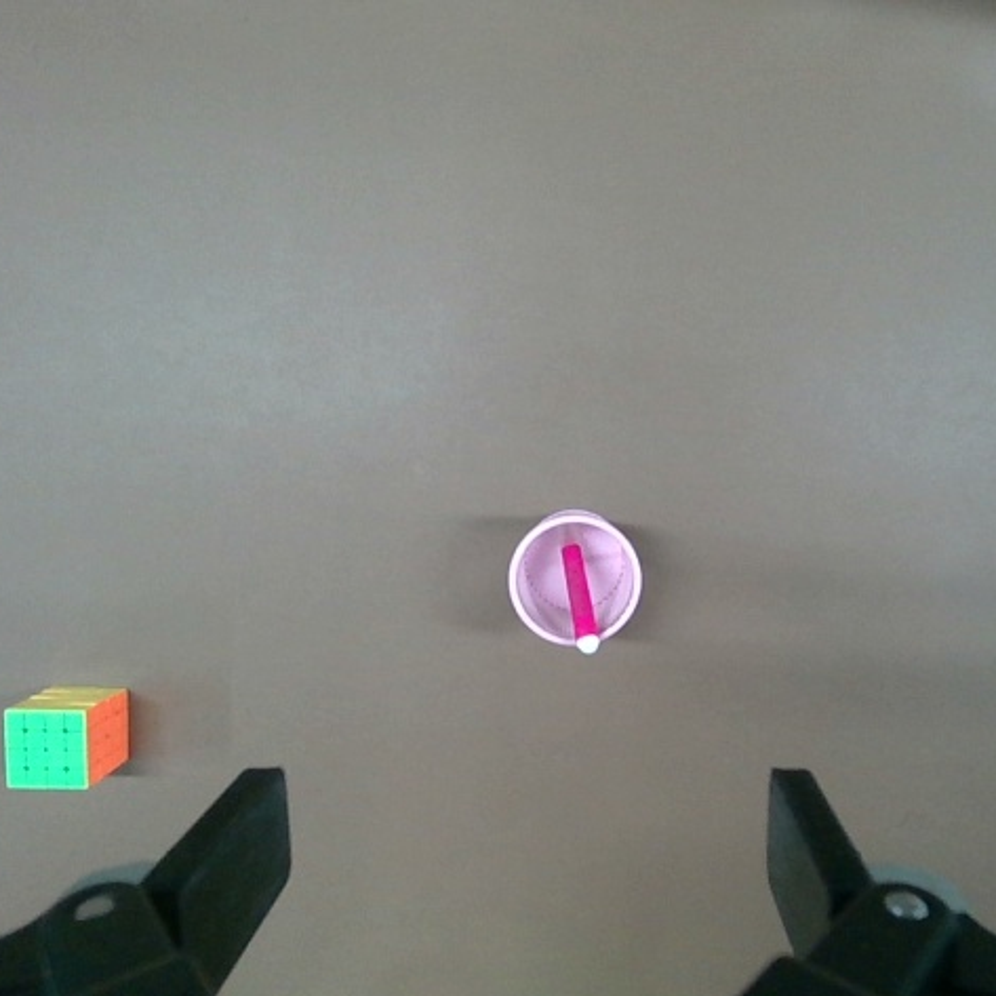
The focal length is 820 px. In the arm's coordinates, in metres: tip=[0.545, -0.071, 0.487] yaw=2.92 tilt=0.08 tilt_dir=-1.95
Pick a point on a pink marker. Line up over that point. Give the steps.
Pink marker: at (578, 580)
Spot straight below the gripper: (562, 586)
Offset right in the picture ~ 0.012 m
Offset up in the picture ~ 0.012 m
Picture right, in the arm's axes = (cos(yaw), sin(yaw)) = (cos(2.92), sin(2.92)) = (-0.976, 0.220)
Picture up, in the arm's axes = (-sin(yaw), cos(yaw)) = (-0.220, -0.976)
Move = offset right * picture right + offset up * picture up = 0.012 * (-0.976, 0.220) + 0.012 * (-0.220, -0.976) = (-0.014, -0.009) m
Goal = tip + move = (0.545, -0.071) + (-0.014, -0.009) = (0.531, -0.080) m
Distance to move = sqrt((-0.014)**2 + (-0.009)**2) = 0.017 m
Lined up before moving (within 0.02 m)? 0.017 < 0.02, so yes
